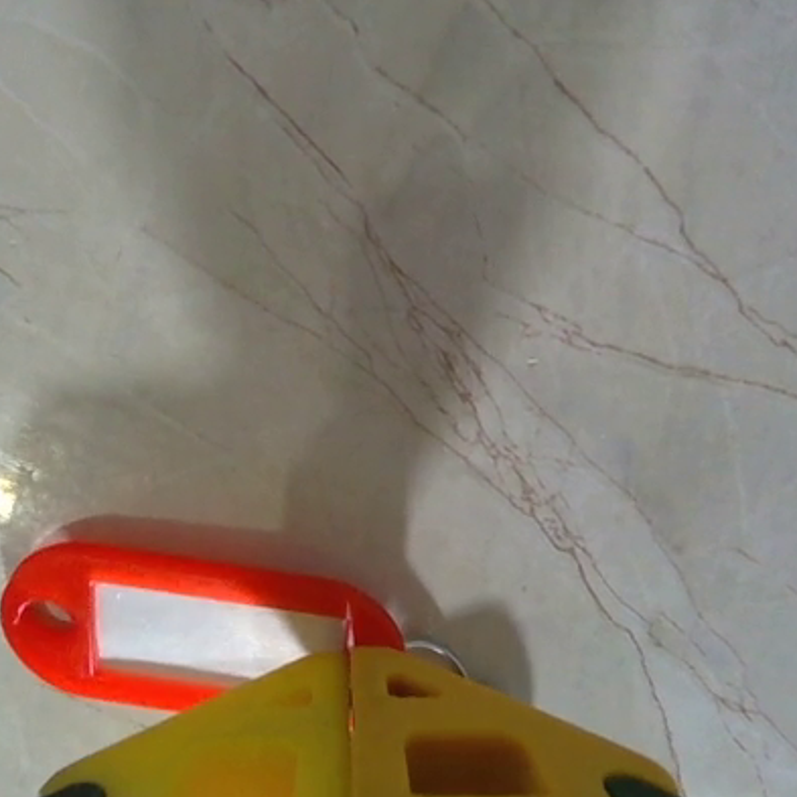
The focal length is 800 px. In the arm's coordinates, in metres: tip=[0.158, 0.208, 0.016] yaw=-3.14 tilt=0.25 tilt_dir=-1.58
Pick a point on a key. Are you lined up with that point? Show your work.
Key: pixel (195, 621)
Going straight down, the gripper lands at: (349, 662)
Error right in the picture ≈ -0.019 m
Error up in the picture ≈ 0.006 m
Picture right, in the arm's axes = (cos(yaw), sin(yaw)) = (cos(-3.14), sin(-3.14)) = (-1.000, -0.002)
Picture up, in the arm's axes = (-sin(yaw), cos(yaw)) = (0.002, -1.000)
Move = error right · picture right + error up · picture up = -0.019 · (-1.000, -0.002) + 0.006 · (0.002, -1.000) = (0.019, -0.006) m
Goal = tip + move = (0.158, 0.208) + (0.019, -0.006) = (0.177, 0.202) m
Length of the move = √(0.019² + (-0.006)²) = 0.01992 m
Lined up (within 0.02 m)? 0.01992 < 0.02, so yes
